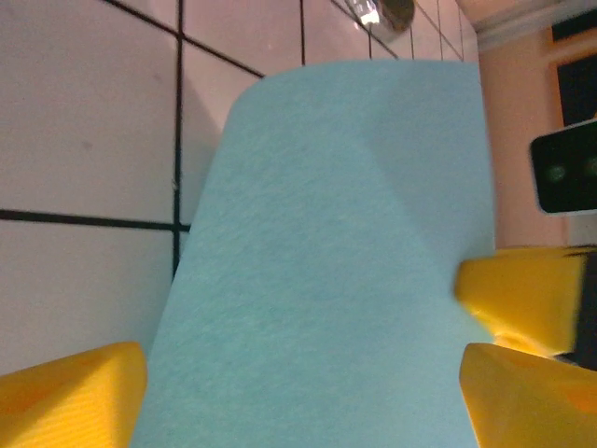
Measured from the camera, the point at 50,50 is 144 mm away.
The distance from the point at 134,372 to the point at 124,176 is 99 mm.
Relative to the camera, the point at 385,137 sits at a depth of 137 mm.
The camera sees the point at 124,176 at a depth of 161 mm.
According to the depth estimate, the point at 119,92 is 163 mm from the camera.
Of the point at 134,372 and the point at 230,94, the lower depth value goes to the point at 134,372.
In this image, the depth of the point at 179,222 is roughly 179 mm.
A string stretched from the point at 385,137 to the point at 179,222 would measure 104 mm.
